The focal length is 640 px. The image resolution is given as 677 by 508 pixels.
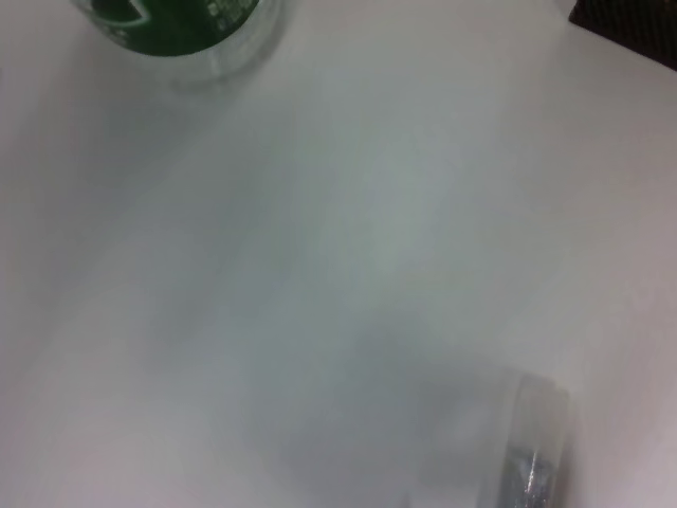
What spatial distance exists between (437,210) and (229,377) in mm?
84

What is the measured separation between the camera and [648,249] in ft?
0.65

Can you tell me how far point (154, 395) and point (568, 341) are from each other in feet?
0.42

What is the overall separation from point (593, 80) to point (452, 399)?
0.360ft

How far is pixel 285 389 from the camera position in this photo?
0.20 meters

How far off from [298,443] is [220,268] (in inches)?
2.38

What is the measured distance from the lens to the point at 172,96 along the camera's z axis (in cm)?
21.4

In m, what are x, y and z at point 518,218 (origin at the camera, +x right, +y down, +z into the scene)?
(0.054, -0.012, 0.201)

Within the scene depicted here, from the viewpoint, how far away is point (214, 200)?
0.686 feet

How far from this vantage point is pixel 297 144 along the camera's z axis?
20.9 centimetres

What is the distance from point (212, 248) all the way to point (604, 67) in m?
0.14

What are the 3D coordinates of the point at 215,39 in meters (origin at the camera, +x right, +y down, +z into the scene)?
(-0.036, -0.060, 0.180)

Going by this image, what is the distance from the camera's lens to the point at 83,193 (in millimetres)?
213

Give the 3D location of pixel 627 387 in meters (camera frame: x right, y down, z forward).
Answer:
(0.084, 0.040, 0.193)

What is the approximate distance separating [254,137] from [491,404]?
11.3 cm

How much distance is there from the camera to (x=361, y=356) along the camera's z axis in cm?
20.0

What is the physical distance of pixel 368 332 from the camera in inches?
7.90

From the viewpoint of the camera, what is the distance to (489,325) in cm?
19.8
